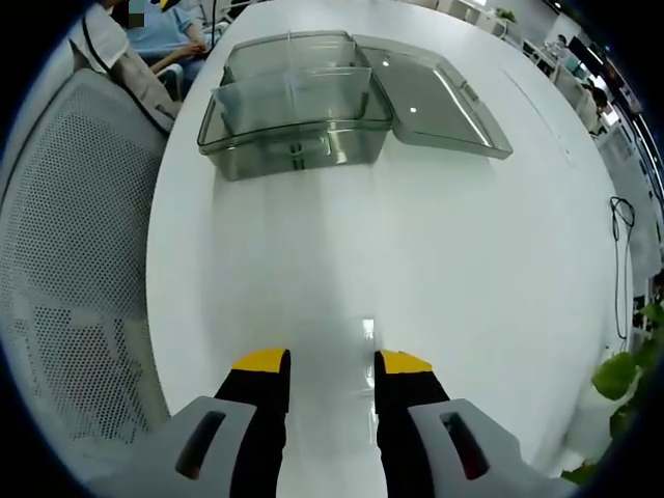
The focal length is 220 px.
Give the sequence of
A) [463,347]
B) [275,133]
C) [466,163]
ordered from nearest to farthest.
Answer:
[275,133] < [463,347] < [466,163]

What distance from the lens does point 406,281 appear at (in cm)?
13.2

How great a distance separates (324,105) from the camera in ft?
0.468

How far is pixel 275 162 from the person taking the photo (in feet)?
0.422

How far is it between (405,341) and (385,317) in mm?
21

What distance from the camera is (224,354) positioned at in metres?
0.119

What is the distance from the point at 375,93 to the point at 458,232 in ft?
0.381

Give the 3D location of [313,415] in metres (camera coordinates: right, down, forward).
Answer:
(-0.012, 0.103, 0.112)

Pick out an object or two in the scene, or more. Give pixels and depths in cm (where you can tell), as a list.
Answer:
- mesh chair (73, 260)
- box (292, 115): 15.0 cm

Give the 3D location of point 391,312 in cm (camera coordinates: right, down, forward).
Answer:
(3.6, 3.6, 12.8)

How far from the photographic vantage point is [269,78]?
106 millimetres

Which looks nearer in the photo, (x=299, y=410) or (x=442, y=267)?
(x=299, y=410)

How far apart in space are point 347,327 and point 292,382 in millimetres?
49

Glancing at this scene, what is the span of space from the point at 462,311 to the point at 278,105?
0.199 m

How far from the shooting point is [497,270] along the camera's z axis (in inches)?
5.31

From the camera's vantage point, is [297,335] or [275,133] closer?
[275,133]

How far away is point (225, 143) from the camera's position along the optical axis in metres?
0.099

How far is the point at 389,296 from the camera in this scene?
130mm
